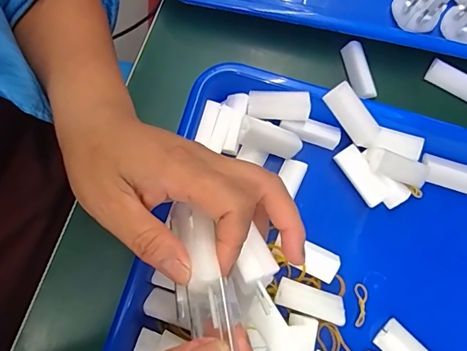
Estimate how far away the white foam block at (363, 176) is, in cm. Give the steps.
Opposite edges: (343, 149), (381, 202)
Actual span ≈ 4.8 cm
Span in pixels = √((381 - 343)² + (202 - 149)²) = 65 px
Focal length ≈ 420 px
Distance = focal length · actual span / span in pixels = 420 · 4.8 / 65 = 31.0 cm
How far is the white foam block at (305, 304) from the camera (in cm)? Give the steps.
Opposite edges: (277, 290), (344, 313)
Actual span ≈ 4.9 cm
Span in pixels = √((344 - 277)² + (313 - 290)²) = 71 px
Distance = focal length · actual span / span in pixels = 420 · 4.9 / 71 = 29.0 cm
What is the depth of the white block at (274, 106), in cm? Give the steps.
Opposite edges: (247, 105), (311, 106)
Actual span ≈ 4.7 cm
Span in pixels = √((311 - 247)² + (106 - 105)²) = 64 px
Distance = focal length · actual span / span in pixels = 420 · 4.7 / 64 = 30.8 cm
